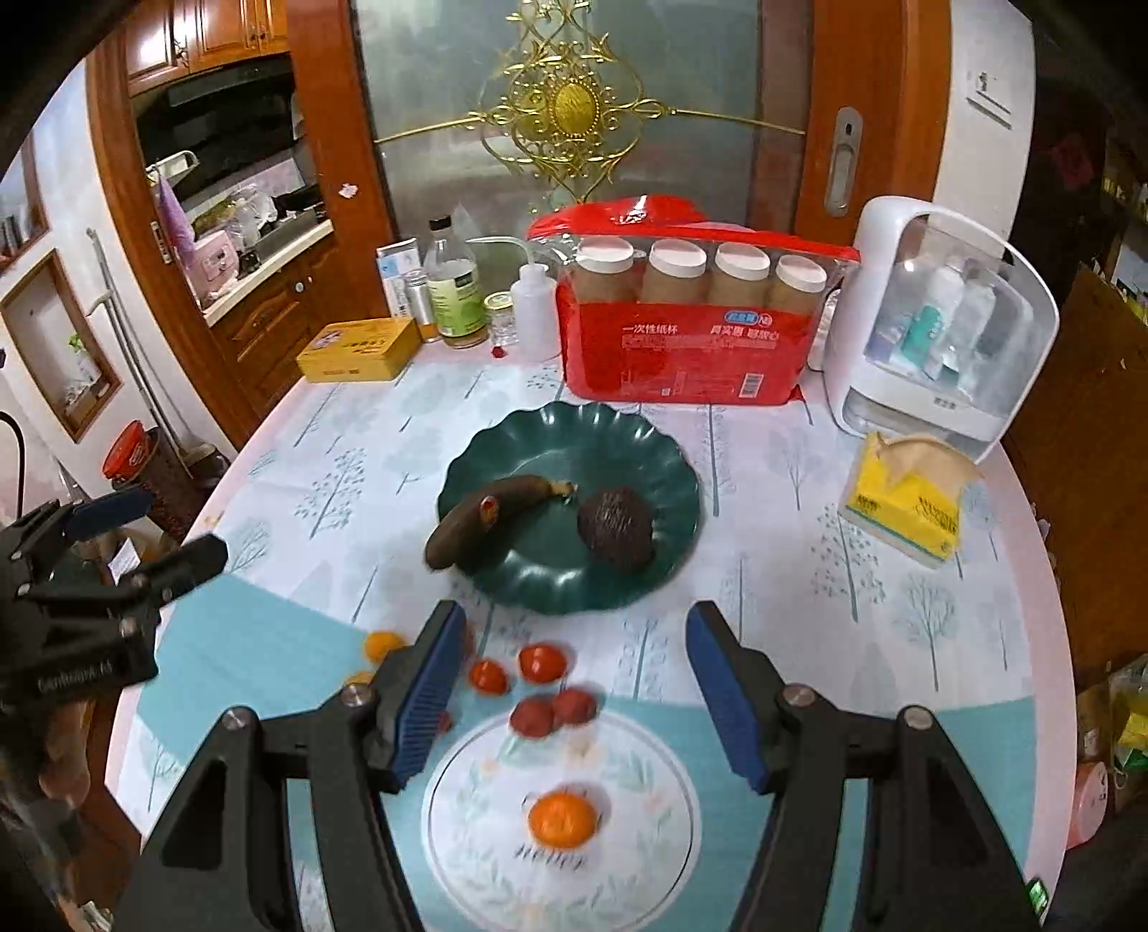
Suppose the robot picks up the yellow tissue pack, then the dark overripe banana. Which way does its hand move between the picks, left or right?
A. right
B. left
B
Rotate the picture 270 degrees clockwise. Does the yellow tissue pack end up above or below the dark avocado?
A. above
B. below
A
